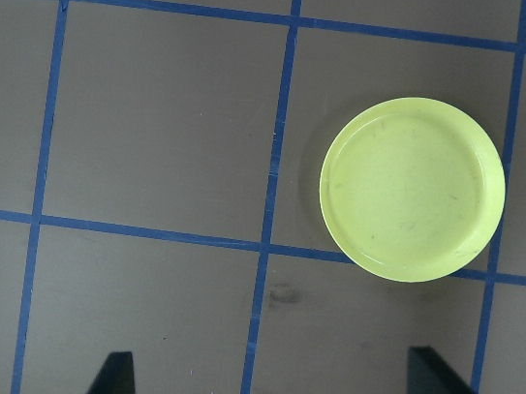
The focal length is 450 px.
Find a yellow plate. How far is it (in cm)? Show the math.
Pixel: (413, 177)
Edge pixels: (320, 189), (504, 189)
Apparent size = 504 − 320 = 184 px
True size ≈ 18.4 cm
Depth = focal length × true size ÷ apparent size = 450 × 18.4 ÷ 184 = 45.0 cm
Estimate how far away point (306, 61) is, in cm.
46.4
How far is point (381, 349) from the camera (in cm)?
46.9
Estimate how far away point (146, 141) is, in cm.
47.0
